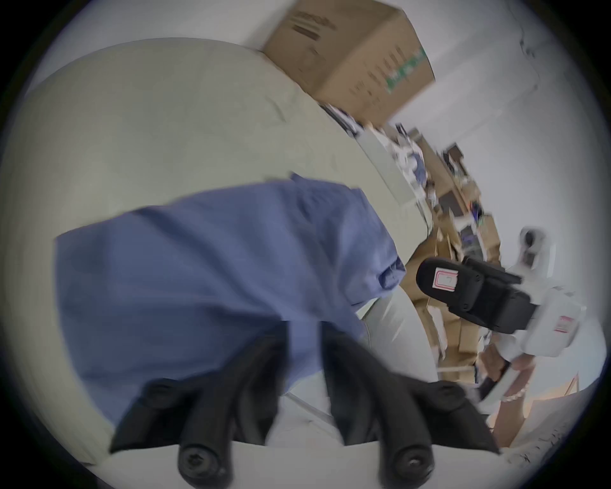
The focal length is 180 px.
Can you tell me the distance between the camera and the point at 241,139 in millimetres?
221

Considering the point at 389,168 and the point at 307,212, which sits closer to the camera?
the point at 307,212

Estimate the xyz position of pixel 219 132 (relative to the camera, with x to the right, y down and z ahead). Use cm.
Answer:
(-12.1, -15.8, 20.2)

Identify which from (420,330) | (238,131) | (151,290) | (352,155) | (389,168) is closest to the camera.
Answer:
(151,290)

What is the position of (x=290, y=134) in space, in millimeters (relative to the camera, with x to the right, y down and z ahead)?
(-28, -209, 298)

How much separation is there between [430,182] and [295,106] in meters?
1.08

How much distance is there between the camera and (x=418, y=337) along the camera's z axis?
0.25 metres

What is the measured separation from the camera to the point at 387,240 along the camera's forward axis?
23.8 cm

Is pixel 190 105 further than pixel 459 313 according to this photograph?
Yes

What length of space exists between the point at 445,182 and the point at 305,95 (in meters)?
1.33

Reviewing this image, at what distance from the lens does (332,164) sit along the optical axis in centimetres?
33.9

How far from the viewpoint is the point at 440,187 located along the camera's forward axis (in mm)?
1176

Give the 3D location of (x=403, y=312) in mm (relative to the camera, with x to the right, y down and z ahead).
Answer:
(176, 121, 280)

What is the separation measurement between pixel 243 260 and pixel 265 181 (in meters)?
0.12

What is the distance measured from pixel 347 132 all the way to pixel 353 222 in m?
0.44

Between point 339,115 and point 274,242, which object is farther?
point 339,115

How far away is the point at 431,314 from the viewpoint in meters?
0.94

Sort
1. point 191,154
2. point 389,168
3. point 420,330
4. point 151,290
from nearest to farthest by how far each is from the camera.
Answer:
1. point 151,290
2. point 191,154
3. point 420,330
4. point 389,168

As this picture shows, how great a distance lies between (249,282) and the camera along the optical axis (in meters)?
0.14

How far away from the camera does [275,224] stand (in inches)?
6.92

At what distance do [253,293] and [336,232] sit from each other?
0.11 m

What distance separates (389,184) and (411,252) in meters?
0.22

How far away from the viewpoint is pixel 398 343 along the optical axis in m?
0.24
